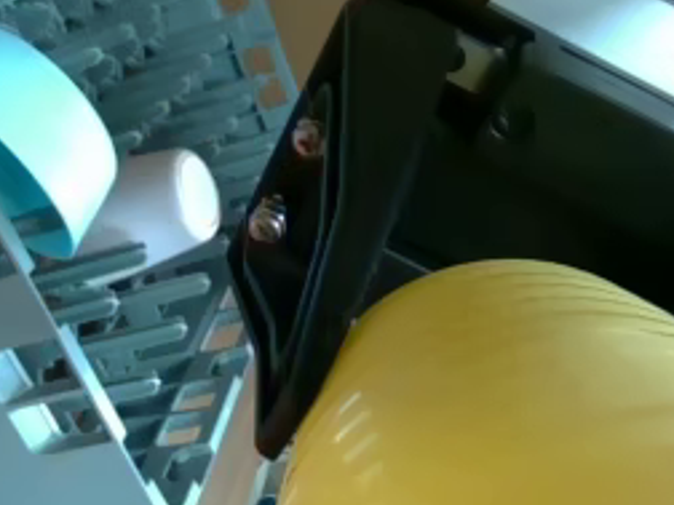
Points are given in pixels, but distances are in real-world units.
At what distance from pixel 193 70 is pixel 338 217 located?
0.602m

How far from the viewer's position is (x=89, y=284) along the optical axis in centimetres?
45.5

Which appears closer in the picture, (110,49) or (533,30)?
(533,30)

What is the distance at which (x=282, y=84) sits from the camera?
81.1 cm

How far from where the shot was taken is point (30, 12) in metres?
0.552

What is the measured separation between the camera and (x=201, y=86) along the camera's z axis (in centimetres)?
70.6

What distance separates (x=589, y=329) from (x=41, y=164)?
0.990 ft

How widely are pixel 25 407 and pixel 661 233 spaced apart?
1.039ft

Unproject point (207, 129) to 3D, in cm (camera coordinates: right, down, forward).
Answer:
(-10.7, -10.0, 70.5)

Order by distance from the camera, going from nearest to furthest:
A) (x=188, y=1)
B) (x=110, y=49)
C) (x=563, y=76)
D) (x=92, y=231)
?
(x=563, y=76), (x=92, y=231), (x=110, y=49), (x=188, y=1)

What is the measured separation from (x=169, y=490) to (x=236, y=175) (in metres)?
0.339

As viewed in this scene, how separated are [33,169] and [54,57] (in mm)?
281

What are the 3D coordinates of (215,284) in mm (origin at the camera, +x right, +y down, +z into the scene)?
(-87, 23, 609)

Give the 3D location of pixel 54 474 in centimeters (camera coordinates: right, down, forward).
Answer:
(-14.0, 11.0, 41.4)

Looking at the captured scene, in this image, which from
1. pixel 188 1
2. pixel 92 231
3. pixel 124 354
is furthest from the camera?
pixel 188 1

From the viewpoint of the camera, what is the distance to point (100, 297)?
0.425m

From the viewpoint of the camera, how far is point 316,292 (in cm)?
12.0

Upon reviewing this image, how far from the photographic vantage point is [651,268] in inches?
6.87

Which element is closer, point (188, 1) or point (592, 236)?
point (592, 236)

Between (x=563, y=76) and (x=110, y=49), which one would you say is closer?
(x=563, y=76)

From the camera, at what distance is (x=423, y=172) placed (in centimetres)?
17.1

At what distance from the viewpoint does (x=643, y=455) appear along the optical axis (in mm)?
57

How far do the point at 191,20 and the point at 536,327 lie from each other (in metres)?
0.692
